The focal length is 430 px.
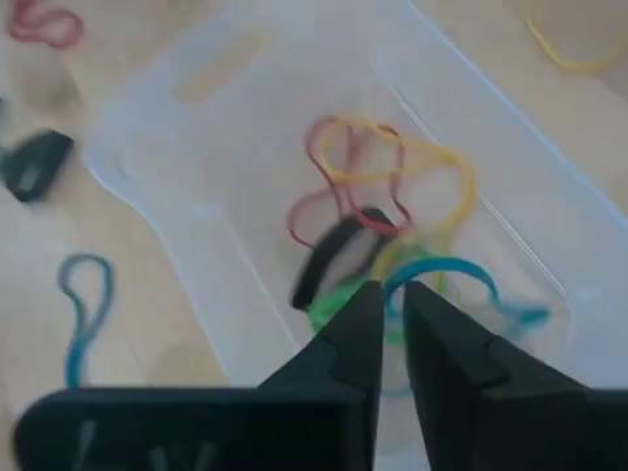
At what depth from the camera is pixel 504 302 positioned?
18.1 cm

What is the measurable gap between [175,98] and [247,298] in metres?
0.145

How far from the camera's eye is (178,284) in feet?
0.830

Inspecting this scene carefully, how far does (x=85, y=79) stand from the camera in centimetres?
32.5

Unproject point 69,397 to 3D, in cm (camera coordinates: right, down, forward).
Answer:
(-2.0, 1.4, 3.7)

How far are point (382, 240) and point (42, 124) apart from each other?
283mm

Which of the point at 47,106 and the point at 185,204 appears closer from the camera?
the point at 185,204

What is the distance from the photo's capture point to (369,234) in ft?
0.653

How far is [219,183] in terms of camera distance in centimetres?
25.7

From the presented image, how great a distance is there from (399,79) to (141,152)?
0.564 feet

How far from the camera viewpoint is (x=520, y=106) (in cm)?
19.8

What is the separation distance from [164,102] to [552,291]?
0.258m

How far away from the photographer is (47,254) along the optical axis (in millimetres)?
300

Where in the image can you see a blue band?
[461,283]

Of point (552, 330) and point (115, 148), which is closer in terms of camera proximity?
point (552, 330)

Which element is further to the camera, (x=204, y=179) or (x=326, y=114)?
(x=204, y=179)

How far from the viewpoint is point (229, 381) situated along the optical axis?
22.7cm

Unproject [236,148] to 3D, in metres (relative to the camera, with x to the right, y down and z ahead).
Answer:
(-0.046, -0.052, 0.258)
